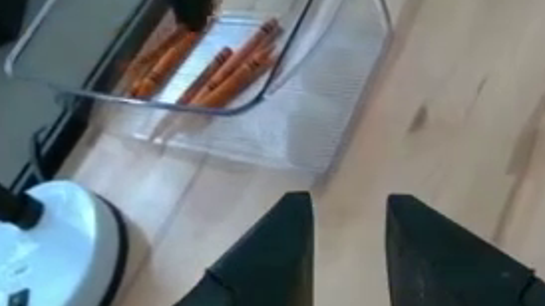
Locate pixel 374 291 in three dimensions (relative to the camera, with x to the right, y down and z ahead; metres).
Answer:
(0.055, 0.074, 0.350)

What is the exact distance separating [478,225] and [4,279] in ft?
1.021

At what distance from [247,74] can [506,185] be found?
209 millimetres

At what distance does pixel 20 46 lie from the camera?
455 millimetres

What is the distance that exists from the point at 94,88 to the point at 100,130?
37mm

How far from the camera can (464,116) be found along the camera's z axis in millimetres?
376

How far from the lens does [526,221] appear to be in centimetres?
32.9

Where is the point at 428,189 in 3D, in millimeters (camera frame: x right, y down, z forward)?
(89, 20, 364)

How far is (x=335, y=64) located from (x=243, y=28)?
0.326 ft

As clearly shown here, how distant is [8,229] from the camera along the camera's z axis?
469 millimetres

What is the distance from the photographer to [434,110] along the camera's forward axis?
388 mm

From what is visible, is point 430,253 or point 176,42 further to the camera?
point 176,42

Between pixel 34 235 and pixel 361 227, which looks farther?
pixel 34 235

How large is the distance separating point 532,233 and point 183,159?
0.245m

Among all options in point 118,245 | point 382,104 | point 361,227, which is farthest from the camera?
point 118,245

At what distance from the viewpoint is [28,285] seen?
432 millimetres

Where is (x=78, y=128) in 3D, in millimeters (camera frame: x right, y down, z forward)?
(-160, -21, 537)

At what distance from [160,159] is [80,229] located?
7.6 cm

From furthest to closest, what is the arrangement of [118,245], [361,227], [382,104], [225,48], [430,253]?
[225,48]
[118,245]
[382,104]
[361,227]
[430,253]

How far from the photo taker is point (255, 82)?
0.479 metres

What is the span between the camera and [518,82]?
37.0 cm

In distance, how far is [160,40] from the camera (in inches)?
21.79

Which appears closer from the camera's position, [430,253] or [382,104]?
[430,253]
